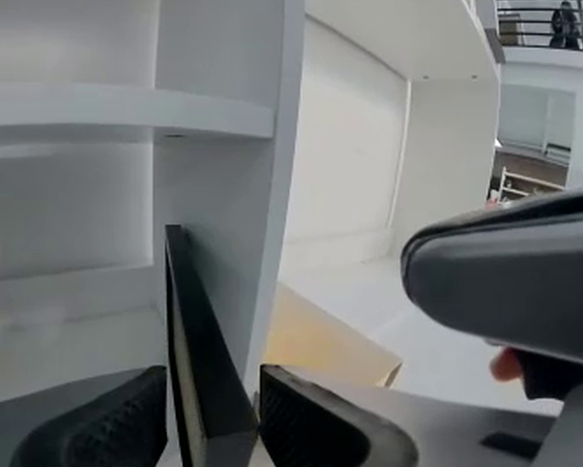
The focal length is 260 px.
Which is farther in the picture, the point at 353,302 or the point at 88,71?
the point at 353,302

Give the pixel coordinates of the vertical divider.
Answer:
[255,139]

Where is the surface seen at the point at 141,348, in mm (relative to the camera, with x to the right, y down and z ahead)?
(-163, 133, 250)

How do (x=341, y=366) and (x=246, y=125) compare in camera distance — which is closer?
(x=246, y=125)

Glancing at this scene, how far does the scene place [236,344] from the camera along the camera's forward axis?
17.5cm

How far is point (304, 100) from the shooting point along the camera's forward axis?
0.470 metres

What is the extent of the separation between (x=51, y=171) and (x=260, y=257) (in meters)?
0.276

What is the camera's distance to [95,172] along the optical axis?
25.8 cm

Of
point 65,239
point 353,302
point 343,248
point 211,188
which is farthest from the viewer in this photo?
point 343,248

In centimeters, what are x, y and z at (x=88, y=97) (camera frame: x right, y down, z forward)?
(-6.8, -5.0, 6.9)

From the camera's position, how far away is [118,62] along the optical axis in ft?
0.779

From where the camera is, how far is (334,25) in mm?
447

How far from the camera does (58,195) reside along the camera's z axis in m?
0.231

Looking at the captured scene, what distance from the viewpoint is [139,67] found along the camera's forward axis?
10.10 inches

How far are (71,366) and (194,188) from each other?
0.227 m

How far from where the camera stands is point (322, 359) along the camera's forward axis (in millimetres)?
242

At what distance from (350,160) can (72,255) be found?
0.571 meters

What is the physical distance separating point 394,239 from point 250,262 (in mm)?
735
